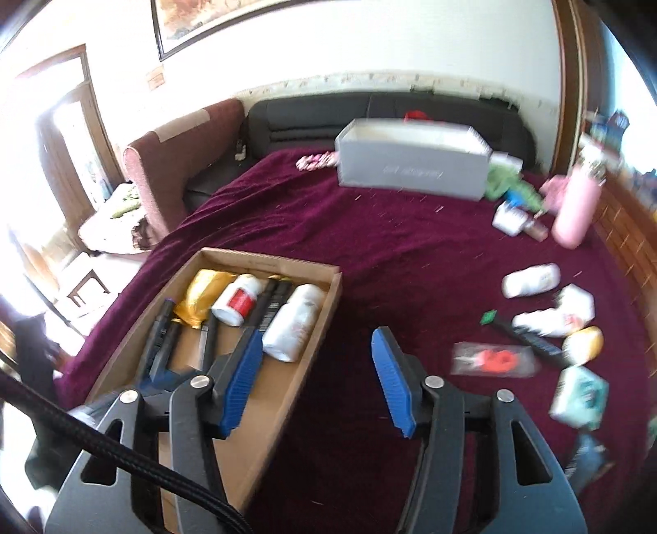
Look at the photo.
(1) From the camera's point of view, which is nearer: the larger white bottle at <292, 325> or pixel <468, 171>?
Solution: The larger white bottle at <292, 325>.
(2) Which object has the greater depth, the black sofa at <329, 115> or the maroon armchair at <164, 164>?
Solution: The black sofa.
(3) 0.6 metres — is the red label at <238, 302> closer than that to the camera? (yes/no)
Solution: Yes.
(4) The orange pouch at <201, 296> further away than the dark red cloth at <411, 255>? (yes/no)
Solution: No.
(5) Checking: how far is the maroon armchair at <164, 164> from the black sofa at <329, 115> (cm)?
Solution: 93.7 centimetres.
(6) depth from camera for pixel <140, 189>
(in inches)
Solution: 41.8 inches.
